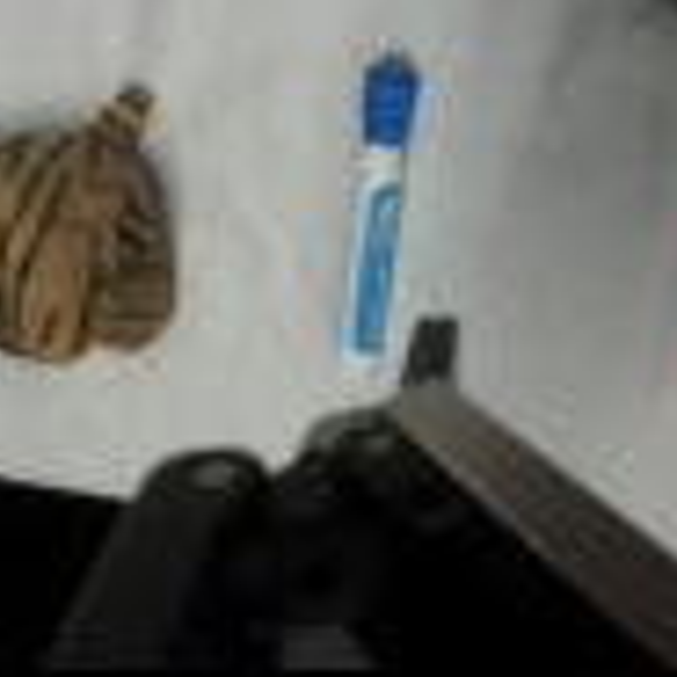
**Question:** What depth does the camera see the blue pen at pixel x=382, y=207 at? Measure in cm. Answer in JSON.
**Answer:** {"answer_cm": 31.4}

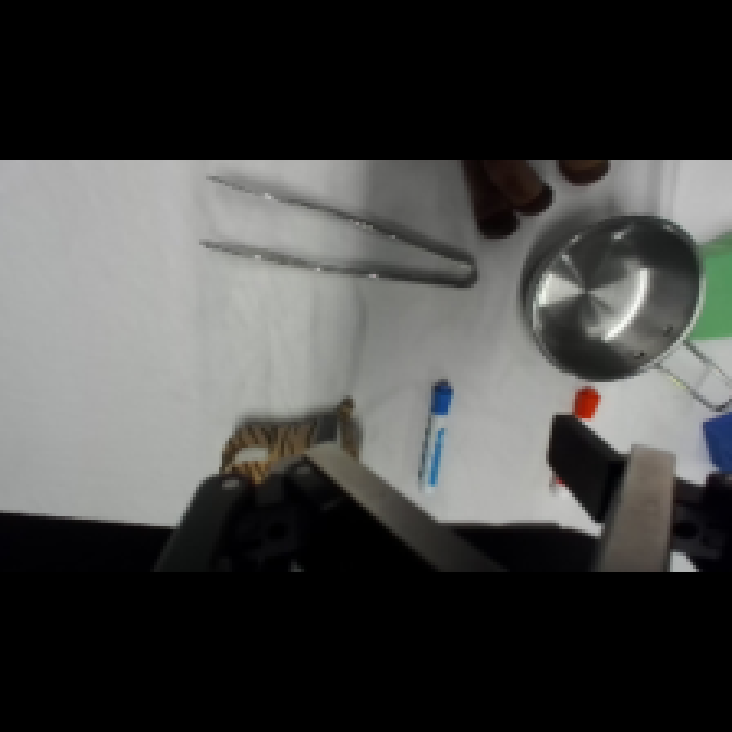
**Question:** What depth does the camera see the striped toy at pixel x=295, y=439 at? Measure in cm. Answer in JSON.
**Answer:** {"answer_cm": 37.0}

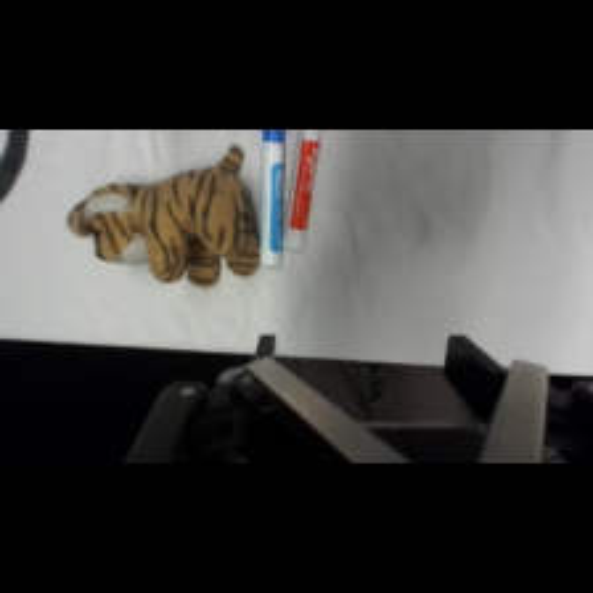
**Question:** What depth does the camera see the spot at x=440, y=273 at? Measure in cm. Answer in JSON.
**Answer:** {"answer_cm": 27.4}

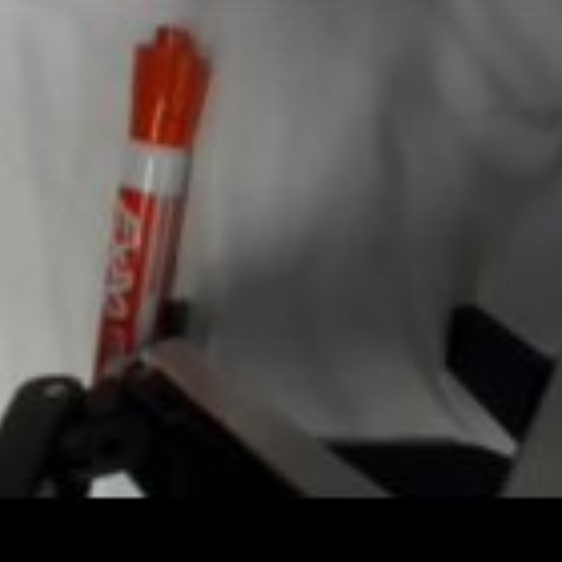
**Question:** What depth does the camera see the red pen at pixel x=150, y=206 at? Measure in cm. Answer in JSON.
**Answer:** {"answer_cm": 12.3}

